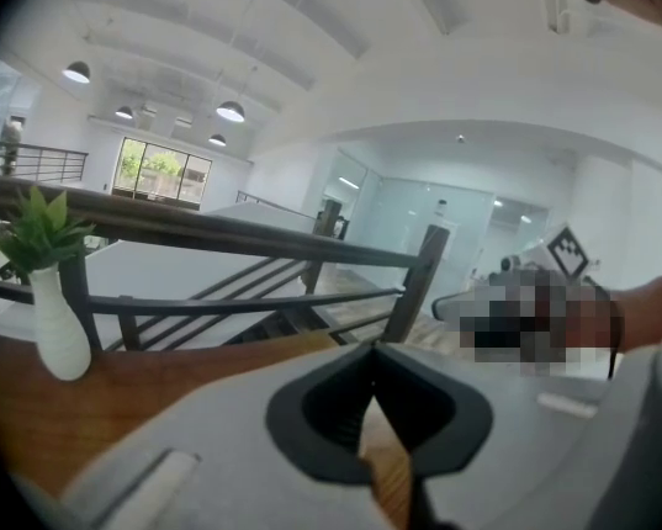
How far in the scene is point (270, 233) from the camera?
487 millimetres

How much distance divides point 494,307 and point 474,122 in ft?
5.476

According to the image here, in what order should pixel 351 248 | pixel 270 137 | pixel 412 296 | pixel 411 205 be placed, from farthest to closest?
pixel 270 137
pixel 411 205
pixel 412 296
pixel 351 248

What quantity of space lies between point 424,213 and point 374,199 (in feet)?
4.440

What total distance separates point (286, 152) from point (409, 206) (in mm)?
3046

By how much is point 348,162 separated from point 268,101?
286.8cm

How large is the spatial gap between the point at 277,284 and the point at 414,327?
1.969 m

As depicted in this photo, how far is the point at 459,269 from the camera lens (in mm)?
2666

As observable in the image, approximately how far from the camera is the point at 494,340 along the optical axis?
15.9cm

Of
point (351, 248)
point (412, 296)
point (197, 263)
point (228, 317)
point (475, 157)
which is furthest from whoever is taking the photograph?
point (475, 157)

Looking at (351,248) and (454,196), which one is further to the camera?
(454,196)

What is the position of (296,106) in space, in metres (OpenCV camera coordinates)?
(-0.910, -3.446, 3.351)

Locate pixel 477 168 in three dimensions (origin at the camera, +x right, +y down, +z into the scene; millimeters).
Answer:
(2451, -1664, 2313)

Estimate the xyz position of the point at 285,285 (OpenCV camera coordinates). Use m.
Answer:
(-0.578, 0.258, 2.377)

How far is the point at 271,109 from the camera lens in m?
3.908

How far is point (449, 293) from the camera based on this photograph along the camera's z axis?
2777mm

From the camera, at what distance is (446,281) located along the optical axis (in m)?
2.819

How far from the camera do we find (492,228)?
265.4cm

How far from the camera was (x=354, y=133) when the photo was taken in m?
2.020

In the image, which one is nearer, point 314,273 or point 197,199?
point 314,273

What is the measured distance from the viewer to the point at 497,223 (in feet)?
8.471

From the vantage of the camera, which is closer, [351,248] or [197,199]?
[351,248]

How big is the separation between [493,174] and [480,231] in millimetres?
1018
